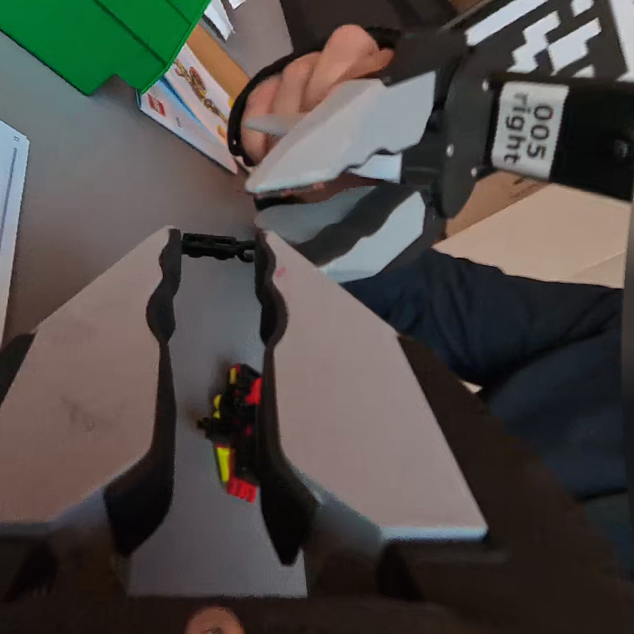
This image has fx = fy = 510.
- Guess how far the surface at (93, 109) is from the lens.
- 27.6 cm
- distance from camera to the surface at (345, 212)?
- 21.8 cm
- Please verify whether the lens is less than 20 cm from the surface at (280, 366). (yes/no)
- yes
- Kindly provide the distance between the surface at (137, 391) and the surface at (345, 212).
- 15.5 cm
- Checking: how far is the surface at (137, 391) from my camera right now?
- 7.9 cm
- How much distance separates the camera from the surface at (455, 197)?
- 25.4 cm
